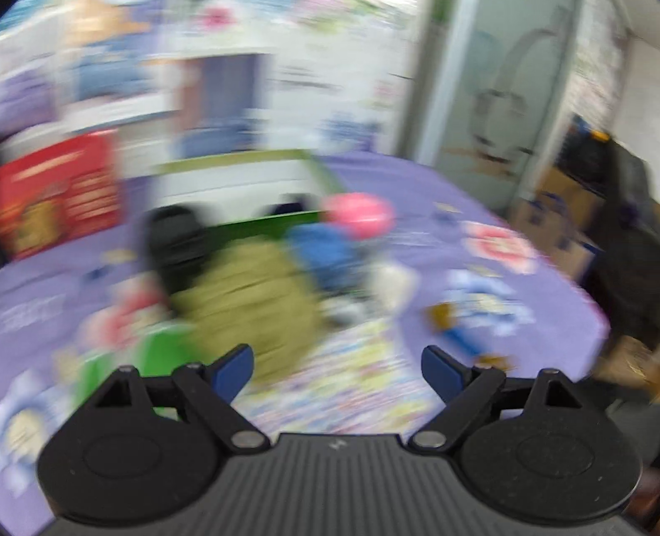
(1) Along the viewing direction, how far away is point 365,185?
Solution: Roughly 0.621 m
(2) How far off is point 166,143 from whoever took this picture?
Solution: Roughly 0.500 m
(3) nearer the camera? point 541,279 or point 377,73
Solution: Point 541,279
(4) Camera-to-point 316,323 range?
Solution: Roughly 0.254 m
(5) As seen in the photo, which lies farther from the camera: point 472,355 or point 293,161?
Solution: Point 293,161
